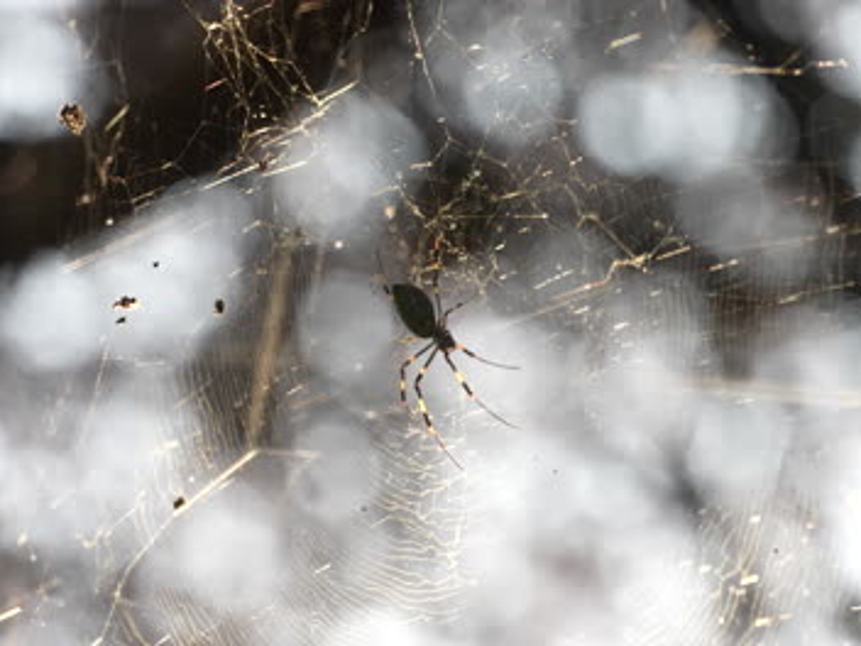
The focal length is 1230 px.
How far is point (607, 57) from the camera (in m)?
0.316
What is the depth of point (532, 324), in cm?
30.5
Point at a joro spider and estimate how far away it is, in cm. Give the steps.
Location: (439, 343)
Edges: (409, 285), (463, 468)
Size in the image = sqrt((463 - 409)^2 + (468 - 285)^2) = 191 px
Real size: about 4.6 cm
Distance from the camera = focal length * real size / size in the image = 1230 * 4.6 / 191 = 29.6 cm
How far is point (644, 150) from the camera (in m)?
0.314
